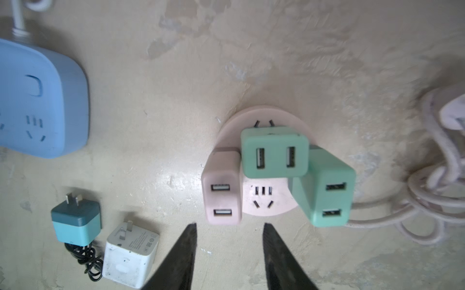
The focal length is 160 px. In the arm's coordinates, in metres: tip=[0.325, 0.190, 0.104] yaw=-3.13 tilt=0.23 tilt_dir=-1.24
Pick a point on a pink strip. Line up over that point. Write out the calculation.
Pink strip: at (270, 201)
Going straight down, the gripper lands at: (232, 215)
Error right in the picture: about 0.035 m
Error up in the picture: about -0.017 m, ignoring height (the point only appears above the landing spot because of the viewpoint)
Picture right, in the arm's axes = (cos(yaw), sin(yaw)) = (cos(-3.13), sin(-3.13)) = (-1.000, -0.012)
Picture up, in the arm's axes = (-sin(yaw), cos(yaw)) = (0.012, -1.000)
Move = error right * picture right + error up * picture up = 0.035 * (-1.000, -0.012) + (-0.017) * (0.012, -1.000) = (-0.035, 0.017) m
Target = tip + move = (0.325, 0.190) + (-0.035, 0.017) = (0.290, 0.207) m
Distance to move = sqrt((-0.035)^2 + 0.017^2) = 0.039 m
Lined up before the move (within 0.02 m)? 0.039 >= 0.02, so no
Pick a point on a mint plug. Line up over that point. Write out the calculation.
Mint plug: at (274, 152)
Going straight down, the gripper lands at: (232, 215)
Error right in the picture: about 0.025 m
Error up in the picture: about 0.044 m
Picture right, in the arm's axes = (cos(yaw), sin(yaw)) = (cos(-3.13), sin(-3.13)) = (-1.000, -0.012)
Picture up, in the arm's axes = (-sin(yaw), cos(yaw)) = (0.012, -1.000)
Move = error right * picture right + error up * picture up = 0.025 * (-1.000, -0.012) + 0.044 * (0.012, -1.000) = (-0.024, -0.044) m
Target = tip + move = (0.325, 0.190) + (-0.024, -0.044) = (0.301, 0.146) m
Distance to move = sqrt((-0.024)^2 + (-0.044)^2) = 0.050 m
Lined up before the move (within 0.02 m)? 0.050 >= 0.02, so no
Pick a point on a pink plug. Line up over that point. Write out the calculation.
Pink plug: at (220, 187)
Going straight down, the gripper lands at: (232, 215)
Error right in the picture: about -0.008 m
Error up in the picture: about 0.020 m
Picture right, in the arm's axes = (cos(yaw), sin(yaw)) = (cos(-3.13), sin(-3.13)) = (-1.000, -0.012)
Picture up, in the arm's axes = (-sin(yaw), cos(yaw)) = (0.012, -1.000)
Move = error right * picture right + error up * picture up = -0.008 * (-1.000, -0.012) + 0.020 * (0.012, -1.000) = (0.008, -0.020) m
Target = tip + move = (0.325, 0.190) + (0.008, -0.020) = (0.333, 0.170) m
Distance to move = sqrt(0.008^2 + (-0.020)^2) = 0.022 m
Lined up before the move (within 0.02 m)? 0.022 >= 0.02, so no
